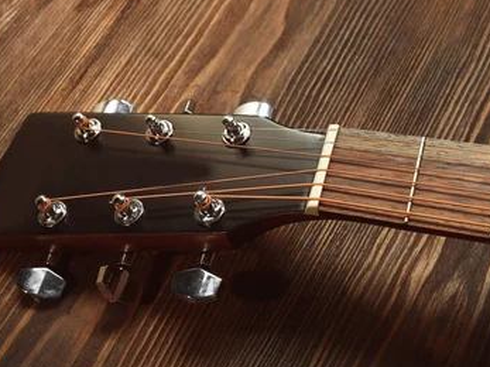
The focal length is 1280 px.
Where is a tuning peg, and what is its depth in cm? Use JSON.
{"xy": [196, 283], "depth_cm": 53.5}
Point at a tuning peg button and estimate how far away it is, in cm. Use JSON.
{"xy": [43, 280], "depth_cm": 55.6}
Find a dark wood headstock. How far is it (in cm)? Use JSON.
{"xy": [136, 170], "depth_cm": 54.2}
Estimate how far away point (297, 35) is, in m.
0.63
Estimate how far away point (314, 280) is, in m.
0.57
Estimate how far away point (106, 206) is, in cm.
53.9
